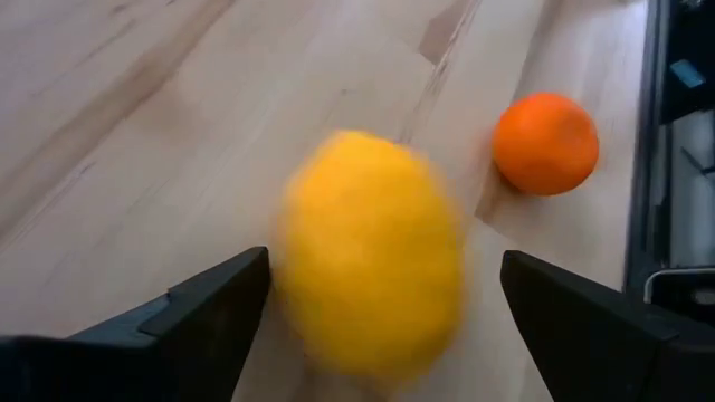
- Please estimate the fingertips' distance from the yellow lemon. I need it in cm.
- Around 3.1 cm to the yellow lemon.
